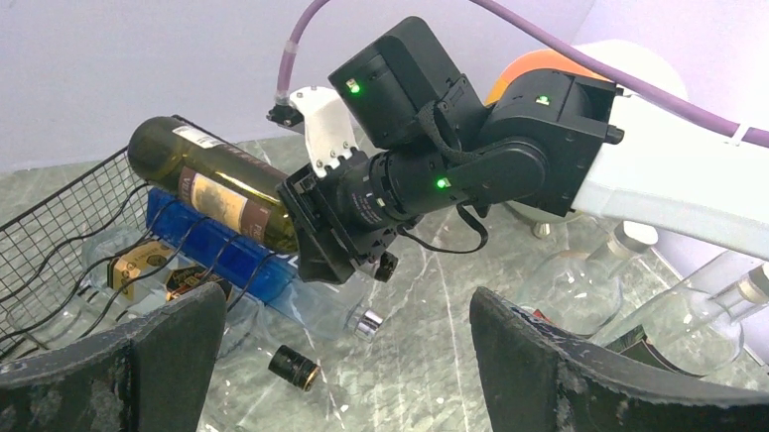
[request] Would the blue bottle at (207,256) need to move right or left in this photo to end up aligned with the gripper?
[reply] Right
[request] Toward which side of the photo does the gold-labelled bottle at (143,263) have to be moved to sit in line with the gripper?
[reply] Right
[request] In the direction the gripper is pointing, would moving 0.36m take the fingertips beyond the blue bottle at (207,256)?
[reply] Yes
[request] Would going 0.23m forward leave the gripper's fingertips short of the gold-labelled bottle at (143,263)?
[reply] No
